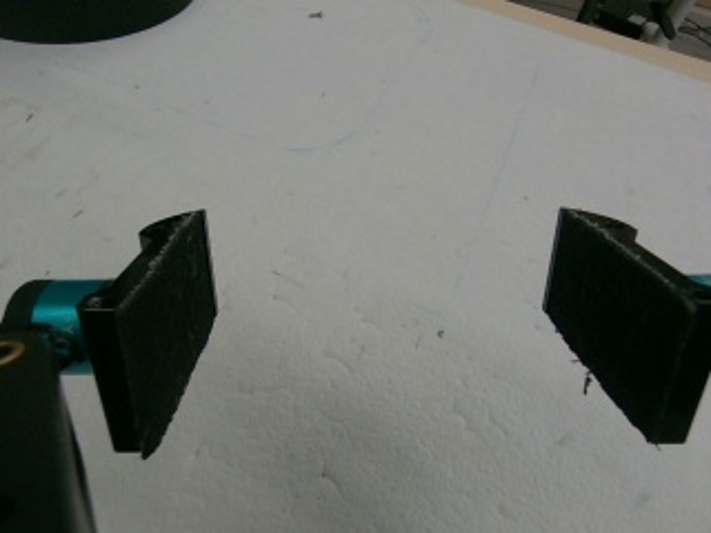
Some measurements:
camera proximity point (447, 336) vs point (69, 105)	point (447, 336)
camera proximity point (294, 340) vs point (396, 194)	point (294, 340)
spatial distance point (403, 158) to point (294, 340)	10.8 cm
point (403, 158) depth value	22.8 cm
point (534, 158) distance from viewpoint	23.8 cm
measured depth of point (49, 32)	25.2 cm
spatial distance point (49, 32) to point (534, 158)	26.2 cm
